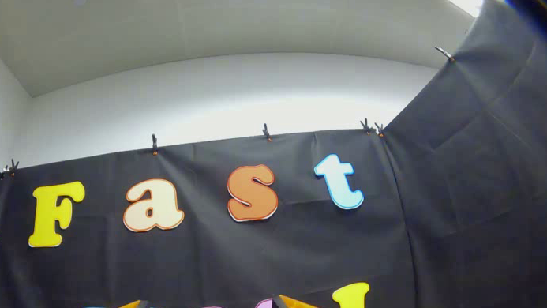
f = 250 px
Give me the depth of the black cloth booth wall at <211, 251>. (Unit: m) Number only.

0.779

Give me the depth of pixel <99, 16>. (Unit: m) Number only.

1.204

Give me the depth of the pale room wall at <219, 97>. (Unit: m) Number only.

1.634

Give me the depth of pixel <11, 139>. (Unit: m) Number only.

1.170

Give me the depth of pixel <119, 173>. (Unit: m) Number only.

0.898

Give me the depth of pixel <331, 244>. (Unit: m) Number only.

0.878

